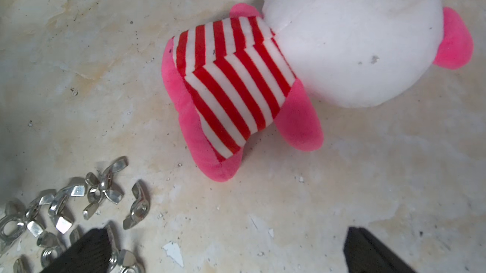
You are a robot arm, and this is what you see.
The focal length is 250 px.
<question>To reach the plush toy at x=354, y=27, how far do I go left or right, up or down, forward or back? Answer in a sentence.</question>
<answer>7.5 centimetres to the right, 5.9 centimetres up and 7.9 centimetres forward to get there.</answer>
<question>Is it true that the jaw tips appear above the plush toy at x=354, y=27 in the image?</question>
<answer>No.</answer>
